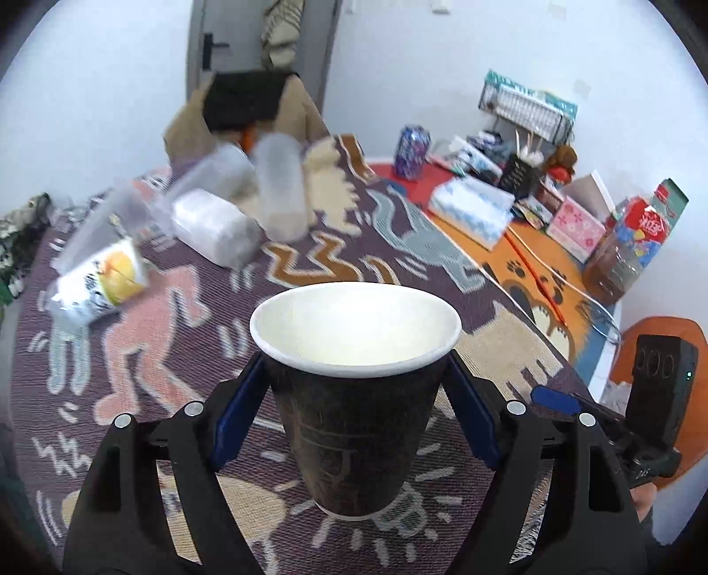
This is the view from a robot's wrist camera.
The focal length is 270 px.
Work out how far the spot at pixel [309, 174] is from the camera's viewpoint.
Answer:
475 mm
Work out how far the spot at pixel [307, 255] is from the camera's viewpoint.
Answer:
333 mm
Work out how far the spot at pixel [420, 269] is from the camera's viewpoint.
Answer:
353 mm
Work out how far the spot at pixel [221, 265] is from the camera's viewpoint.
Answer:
289 mm
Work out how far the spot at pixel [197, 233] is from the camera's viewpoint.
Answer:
261 mm
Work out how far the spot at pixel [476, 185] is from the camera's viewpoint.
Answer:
416 mm
